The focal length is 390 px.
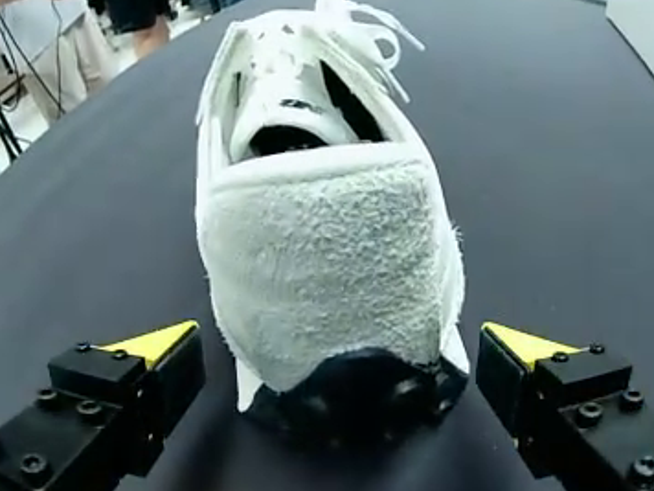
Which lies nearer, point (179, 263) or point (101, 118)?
point (179, 263)

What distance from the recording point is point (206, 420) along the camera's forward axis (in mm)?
149

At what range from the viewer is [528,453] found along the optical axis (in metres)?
0.075

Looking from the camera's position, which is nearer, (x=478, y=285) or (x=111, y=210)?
(x=478, y=285)

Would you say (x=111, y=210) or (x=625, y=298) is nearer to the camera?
(x=625, y=298)

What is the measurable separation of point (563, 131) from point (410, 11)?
0.327 metres

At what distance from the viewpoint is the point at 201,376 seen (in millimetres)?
124

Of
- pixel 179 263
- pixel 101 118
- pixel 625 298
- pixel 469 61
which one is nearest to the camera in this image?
pixel 625 298

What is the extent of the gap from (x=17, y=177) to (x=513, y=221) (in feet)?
1.473

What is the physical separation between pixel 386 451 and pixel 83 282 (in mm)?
195

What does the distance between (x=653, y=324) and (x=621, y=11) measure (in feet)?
1.638

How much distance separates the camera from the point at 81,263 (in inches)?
8.54

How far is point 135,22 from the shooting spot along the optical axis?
1503 millimetres

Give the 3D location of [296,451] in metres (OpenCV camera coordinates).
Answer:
(-0.012, 0.082, 0.137)

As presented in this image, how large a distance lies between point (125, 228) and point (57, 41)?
3.772 ft

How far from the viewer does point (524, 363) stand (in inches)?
3.26

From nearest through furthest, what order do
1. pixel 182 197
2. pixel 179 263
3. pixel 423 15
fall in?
pixel 179 263, pixel 182 197, pixel 423 15

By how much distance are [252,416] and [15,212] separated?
0.295 m

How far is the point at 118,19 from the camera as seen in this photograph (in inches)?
57.47

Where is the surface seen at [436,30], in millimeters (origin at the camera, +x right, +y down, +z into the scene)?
(131, -253, 396)

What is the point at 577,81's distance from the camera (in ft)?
0.947

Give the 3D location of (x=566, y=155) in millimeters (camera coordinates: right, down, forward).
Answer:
(166, -57, 225)

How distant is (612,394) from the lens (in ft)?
0.210
